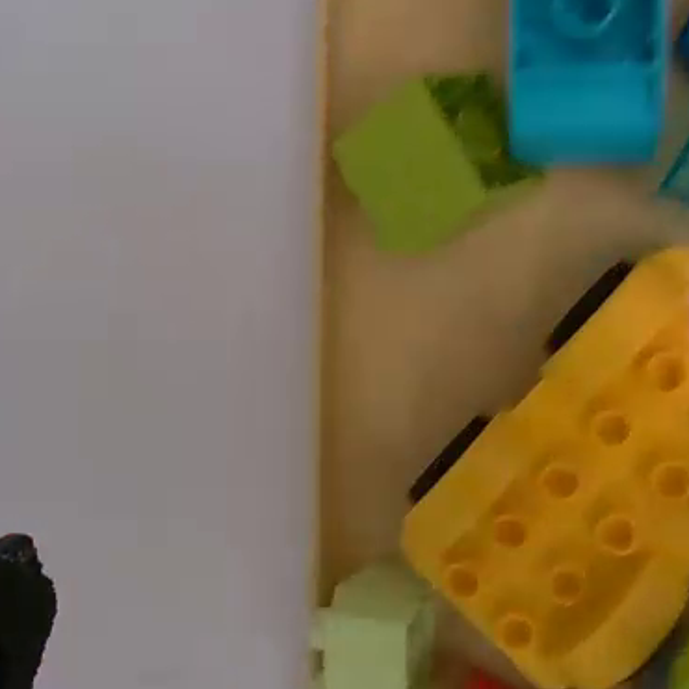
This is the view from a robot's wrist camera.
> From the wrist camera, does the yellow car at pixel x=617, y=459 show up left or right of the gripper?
Right, I think.
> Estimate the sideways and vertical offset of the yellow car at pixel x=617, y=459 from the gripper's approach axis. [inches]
Shift 2.0 in right and 1.0 in down.
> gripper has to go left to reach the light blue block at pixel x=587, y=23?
No.
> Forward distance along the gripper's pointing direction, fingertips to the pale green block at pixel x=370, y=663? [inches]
Close to 1.8 in.
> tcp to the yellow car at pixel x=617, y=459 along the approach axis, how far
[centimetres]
Around 6.0 cm forward.
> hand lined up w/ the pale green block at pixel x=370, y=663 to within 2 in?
No.
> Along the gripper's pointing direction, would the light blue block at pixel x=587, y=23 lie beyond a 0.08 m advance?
Yes.
